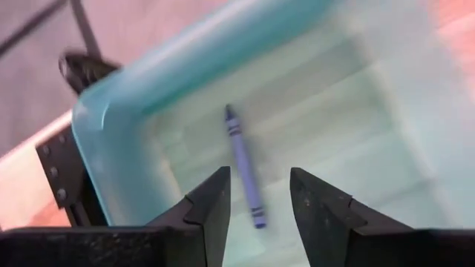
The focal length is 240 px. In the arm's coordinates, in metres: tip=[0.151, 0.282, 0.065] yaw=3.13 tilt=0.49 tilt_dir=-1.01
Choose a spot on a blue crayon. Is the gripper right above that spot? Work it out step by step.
Blue crayon: at (244, 165)
Spot straight below the gripper: (279, 167)
Gap right in the picture ≈ -0.025 m
Gap up in the picture ≈ 0.001 m
Picture right, in the arm's axes = (cos(yaw), sin(yaw)) = (cos(3.13), sin(3.13)) = (-1.000, 0.012)
Picture up, in the arm's axes = (-sin(yaw), cos(yaw)) = (-0.012, -1.000)
Move = gap right × picture right + gap up × picture up = -0.025 × (-1.000, 0.012) + 0.001 × (-0.012, -1.000) = (0.025, -0.001) m
Goal = tip + move = (0.151, 0.282) + (0.025, -0.001) = (0.176, 0.281) m
Length of the move = √(0.025² + (-0.001)²) = 0.025 m
Lined up (within 0.02 m)? 0.025 ≥ 0.02, so no
